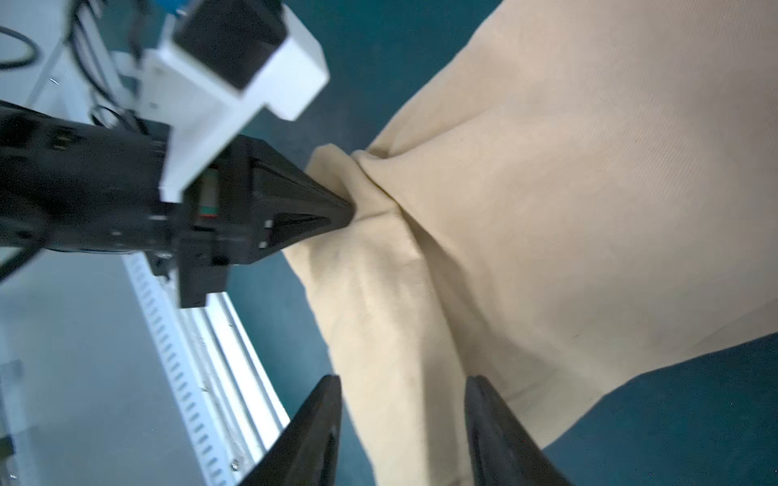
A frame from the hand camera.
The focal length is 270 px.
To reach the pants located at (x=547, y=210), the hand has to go right.
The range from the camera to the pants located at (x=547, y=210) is 16.0 cm.
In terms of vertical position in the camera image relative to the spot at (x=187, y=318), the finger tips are further down.
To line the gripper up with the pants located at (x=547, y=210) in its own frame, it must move 3.1 cm up.
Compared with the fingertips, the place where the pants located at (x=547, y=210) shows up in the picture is higher.
